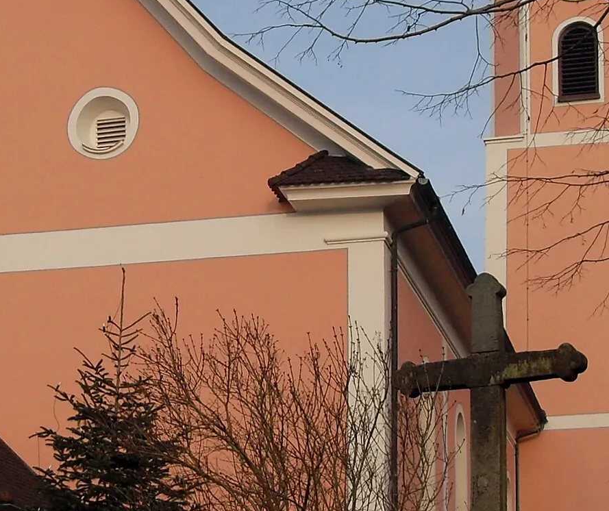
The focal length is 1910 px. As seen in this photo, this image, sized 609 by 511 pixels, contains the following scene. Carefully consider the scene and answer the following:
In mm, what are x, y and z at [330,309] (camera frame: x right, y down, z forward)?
(251, 525, 18600)

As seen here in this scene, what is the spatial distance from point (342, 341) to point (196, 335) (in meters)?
1.52

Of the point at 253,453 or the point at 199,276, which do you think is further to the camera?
the point at 199,276

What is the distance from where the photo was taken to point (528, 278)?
100ft

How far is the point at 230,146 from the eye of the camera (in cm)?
1916

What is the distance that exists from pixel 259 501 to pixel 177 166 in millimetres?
5135

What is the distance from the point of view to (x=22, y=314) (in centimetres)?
1955

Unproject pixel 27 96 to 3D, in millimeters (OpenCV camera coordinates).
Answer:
(-2918, -1665, 19967)

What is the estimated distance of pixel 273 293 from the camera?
18.8 meters

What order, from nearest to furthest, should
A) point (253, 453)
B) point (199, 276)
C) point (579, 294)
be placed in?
point (253, 453)
point (199, 276)
point (579, 294)

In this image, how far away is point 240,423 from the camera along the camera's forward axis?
1718 cm

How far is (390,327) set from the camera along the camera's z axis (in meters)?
18.6

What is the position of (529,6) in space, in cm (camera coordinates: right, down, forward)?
(93, -103, 788)

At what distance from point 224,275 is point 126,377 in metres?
1.81

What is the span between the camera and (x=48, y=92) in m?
19.9

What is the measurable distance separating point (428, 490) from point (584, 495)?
39.3ft

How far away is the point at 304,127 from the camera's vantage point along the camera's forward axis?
1887cm

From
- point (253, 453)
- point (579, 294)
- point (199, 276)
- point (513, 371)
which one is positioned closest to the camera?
point (513, 371)

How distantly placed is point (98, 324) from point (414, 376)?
19.7 ft

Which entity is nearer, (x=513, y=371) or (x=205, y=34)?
(x=513, y=371)

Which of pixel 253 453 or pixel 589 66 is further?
pixel 589 66

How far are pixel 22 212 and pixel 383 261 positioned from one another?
12.9 feet

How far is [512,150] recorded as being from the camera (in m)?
30.9
